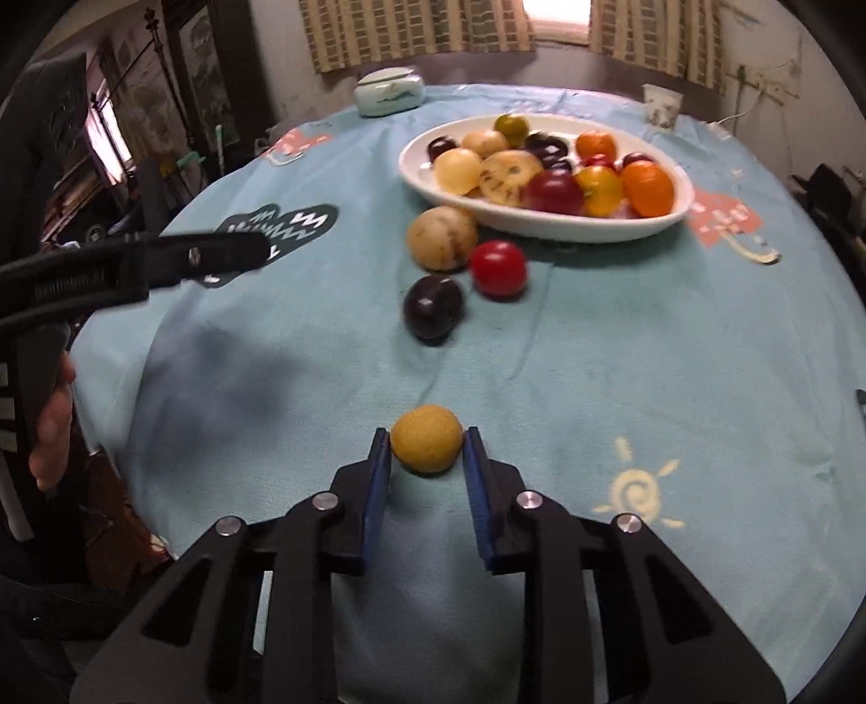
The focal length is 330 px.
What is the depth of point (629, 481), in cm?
10.9
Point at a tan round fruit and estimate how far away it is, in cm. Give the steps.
Location: (443, 235)
Edges: (406, 238), (477, 238)
Span in pixels = 477 − 406 = 71 px
Physical span ≈ 4.2 cm
Distance from the camera = focal length × physical span ÷ span in pixels = 330 × 4.2 ÷ 71 = 19.5 cm
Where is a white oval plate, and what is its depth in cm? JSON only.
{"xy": [548, 226], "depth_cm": 16.8}
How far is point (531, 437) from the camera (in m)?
0.128
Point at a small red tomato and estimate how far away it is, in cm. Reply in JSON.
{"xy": [497, 265], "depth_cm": 16.3}
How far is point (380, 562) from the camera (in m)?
0.105
